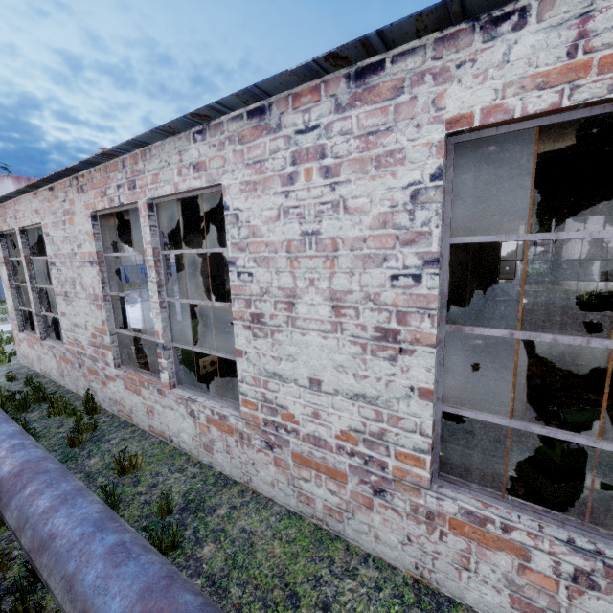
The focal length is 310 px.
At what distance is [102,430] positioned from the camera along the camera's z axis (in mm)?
6164

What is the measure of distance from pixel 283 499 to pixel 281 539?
0.50 meters

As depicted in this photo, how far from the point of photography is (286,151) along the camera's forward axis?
3.20 meters

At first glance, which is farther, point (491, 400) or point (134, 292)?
point (134, 292)

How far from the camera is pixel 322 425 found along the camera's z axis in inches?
141

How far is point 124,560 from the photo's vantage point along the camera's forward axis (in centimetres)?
219

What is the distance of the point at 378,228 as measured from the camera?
2803 mm

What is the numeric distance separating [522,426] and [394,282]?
1594 millimetres

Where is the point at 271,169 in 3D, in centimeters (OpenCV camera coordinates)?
(-38, -150, 335)

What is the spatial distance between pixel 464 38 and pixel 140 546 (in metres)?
4.48

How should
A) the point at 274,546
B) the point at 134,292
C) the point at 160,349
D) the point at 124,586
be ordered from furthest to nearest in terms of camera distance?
the point at 134,292 → the point at 160,349 → the point at 274,546 → the point at 124,586

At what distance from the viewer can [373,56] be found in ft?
8.46

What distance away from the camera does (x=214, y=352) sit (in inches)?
183

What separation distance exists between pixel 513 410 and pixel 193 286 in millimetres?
14414

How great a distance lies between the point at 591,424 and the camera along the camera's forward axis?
334cm

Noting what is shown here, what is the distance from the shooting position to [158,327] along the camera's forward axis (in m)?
5.18

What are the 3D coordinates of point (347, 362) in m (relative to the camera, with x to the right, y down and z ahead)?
(0.43, 0.59, 3.24)

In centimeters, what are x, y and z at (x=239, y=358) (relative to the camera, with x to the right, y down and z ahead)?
(-91, 71, 417)

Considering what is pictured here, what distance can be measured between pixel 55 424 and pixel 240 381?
511cm

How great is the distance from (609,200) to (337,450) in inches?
489

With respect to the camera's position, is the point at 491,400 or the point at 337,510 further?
the point at 491,400

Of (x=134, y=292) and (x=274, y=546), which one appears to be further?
(x=134, y=292)

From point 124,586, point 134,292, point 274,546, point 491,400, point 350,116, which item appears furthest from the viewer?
point 134,292
